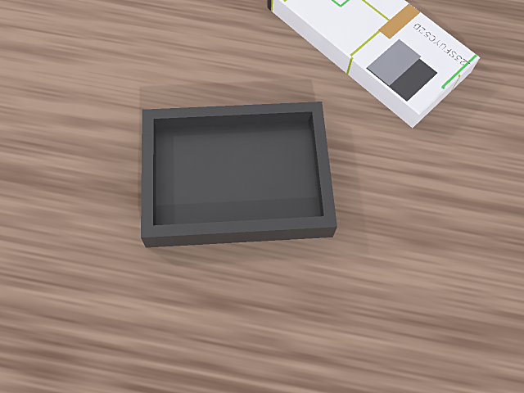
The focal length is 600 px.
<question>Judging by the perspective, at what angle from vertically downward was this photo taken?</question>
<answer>23°</answer>
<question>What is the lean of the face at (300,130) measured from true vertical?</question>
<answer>90°</answer>
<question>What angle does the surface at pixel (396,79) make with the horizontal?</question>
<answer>0°</answer>
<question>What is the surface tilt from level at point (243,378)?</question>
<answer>0°</answer>
